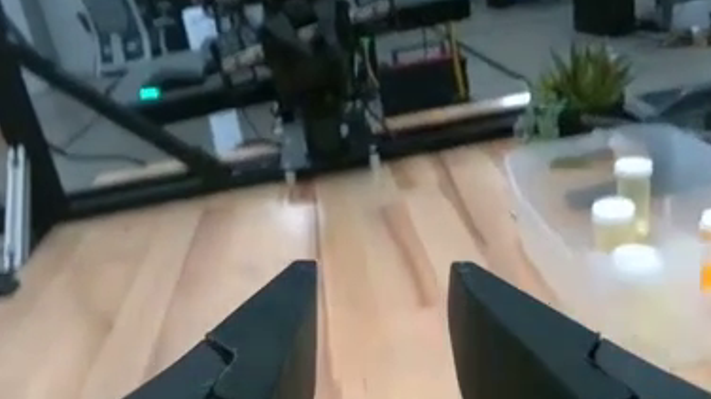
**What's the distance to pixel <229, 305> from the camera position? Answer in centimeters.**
It's about 52.2 centimeters away.

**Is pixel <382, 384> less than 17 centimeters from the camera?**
Nope

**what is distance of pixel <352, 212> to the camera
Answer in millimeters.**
About 658 millimeters.

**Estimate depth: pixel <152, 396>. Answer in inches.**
I'd say 2.4 inches.

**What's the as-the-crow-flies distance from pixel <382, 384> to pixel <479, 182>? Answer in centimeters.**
~32.7 centimeters

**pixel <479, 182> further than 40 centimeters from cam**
Yep

